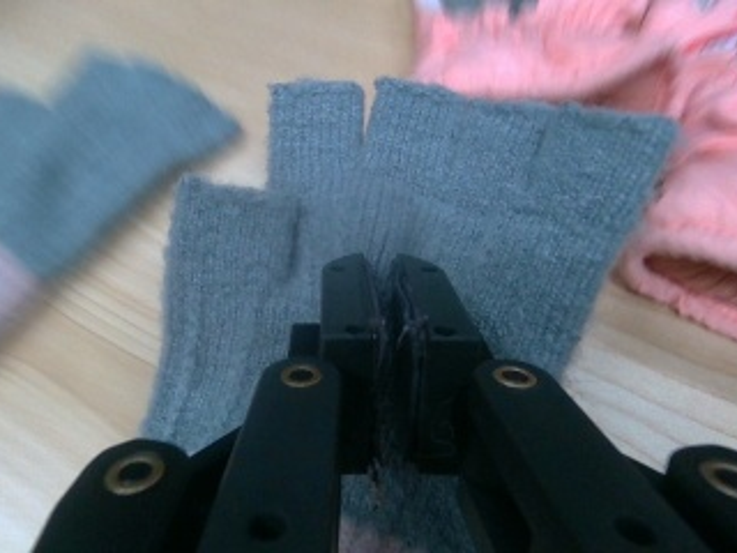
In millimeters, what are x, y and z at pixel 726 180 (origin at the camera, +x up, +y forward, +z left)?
(28, 154, -104)

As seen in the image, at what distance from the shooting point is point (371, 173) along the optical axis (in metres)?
0.11

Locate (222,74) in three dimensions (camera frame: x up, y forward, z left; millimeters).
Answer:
(97, 235, 71)

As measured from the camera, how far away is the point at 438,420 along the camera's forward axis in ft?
0.26

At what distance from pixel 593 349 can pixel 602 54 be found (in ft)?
0.32

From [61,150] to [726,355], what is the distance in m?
0.26

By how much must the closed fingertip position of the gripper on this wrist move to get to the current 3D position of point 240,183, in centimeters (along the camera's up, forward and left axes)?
(4.5, 9.0, 5.3)

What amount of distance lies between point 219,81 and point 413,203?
16.8 centimetres

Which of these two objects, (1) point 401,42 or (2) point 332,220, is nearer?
(2) point 332,220

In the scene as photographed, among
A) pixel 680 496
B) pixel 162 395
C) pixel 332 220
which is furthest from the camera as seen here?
pixel 162 395

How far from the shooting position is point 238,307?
11.1 cm

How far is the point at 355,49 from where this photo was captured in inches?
9.69

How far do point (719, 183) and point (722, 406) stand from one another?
70 mm

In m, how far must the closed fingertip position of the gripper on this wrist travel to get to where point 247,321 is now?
0.03

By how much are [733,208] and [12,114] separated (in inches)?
10.69

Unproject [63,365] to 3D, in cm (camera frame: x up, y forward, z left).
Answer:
(-3.0, 16.2, 10.4)

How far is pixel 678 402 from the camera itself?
16.6 cm

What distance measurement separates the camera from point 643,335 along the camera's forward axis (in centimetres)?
17.6

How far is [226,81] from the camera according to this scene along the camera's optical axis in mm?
233

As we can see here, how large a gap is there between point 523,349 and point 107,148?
0.584ft

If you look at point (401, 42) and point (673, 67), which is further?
point (401, 42)

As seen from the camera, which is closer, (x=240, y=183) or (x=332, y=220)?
(x=332, y=220)

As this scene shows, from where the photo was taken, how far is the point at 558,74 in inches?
6.60

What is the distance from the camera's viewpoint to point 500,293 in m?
0.10

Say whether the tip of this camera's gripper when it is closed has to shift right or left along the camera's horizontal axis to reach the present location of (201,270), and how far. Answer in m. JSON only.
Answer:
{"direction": "left", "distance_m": 0.035}

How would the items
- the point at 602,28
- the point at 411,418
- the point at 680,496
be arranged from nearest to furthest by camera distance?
the point at 680,496, the point at 411,418, the point at 602,28

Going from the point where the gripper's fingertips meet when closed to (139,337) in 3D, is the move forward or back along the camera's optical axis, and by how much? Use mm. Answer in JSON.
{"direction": "forward", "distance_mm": 55}
